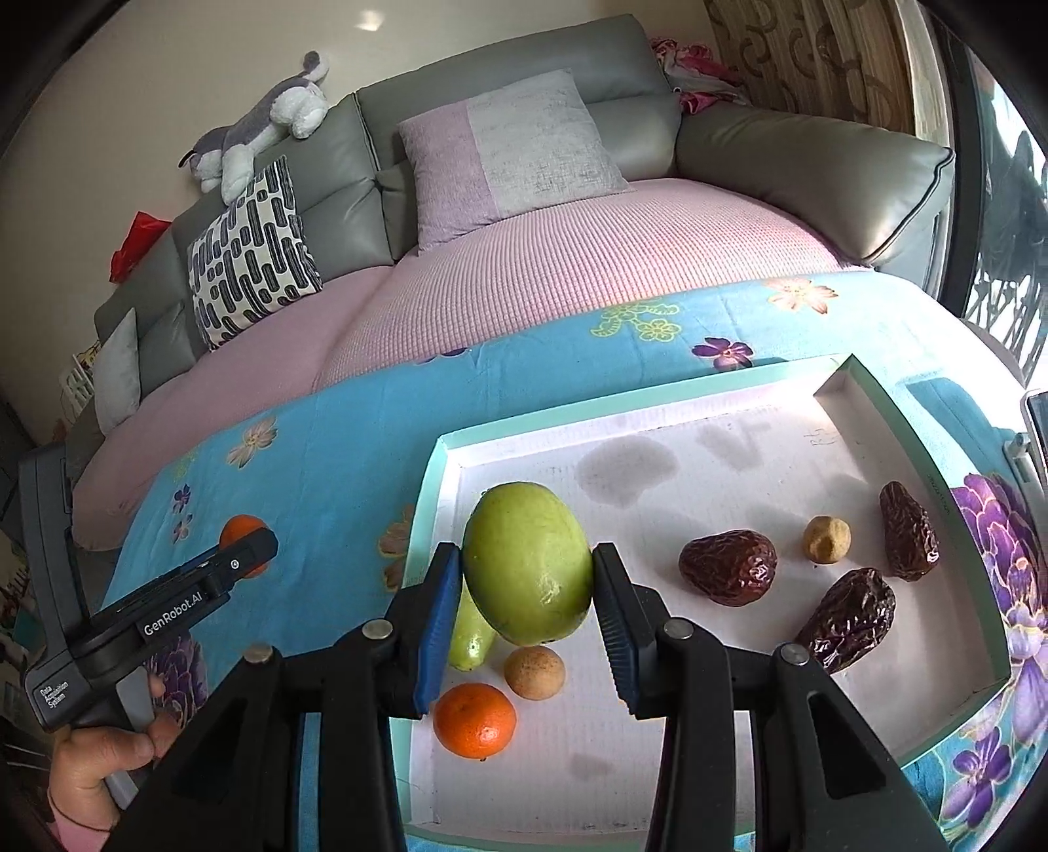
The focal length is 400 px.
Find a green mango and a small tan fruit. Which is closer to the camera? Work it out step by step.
Green mango: at (525, 551), depth ≈ 10.6 cm
Small tan fruit: at (532, 672), depth ≈ 15.1 cm
Depths: 10.6 < 15.1
Closer: green mango
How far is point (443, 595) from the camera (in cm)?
9.5
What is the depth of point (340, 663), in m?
0.067
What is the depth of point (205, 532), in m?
0.319
